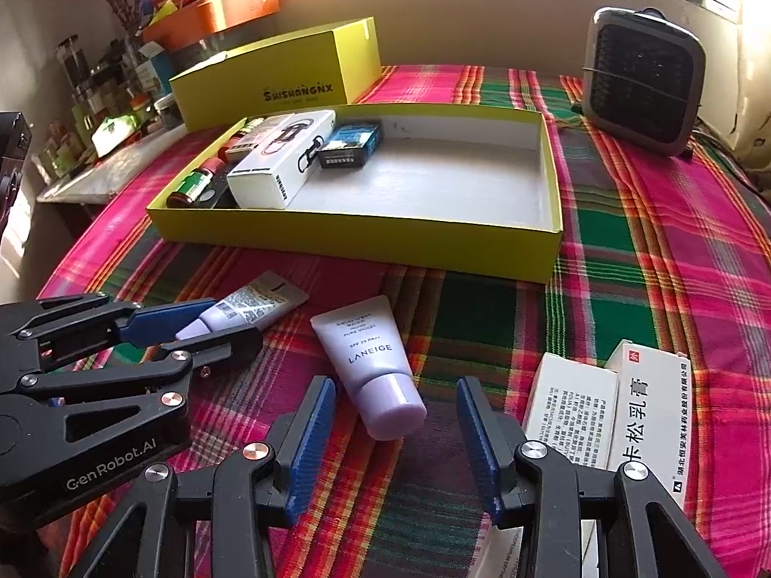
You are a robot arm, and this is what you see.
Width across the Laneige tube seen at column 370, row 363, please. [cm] 2.6
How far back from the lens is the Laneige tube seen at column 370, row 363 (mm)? 125
